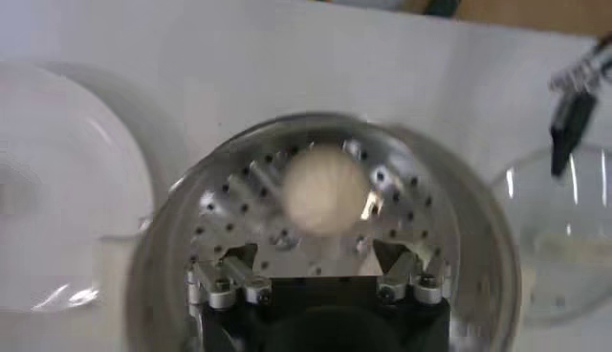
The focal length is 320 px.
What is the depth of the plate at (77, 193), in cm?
43.7
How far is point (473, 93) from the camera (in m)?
0.454
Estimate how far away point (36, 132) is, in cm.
39.0
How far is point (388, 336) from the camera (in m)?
0.113
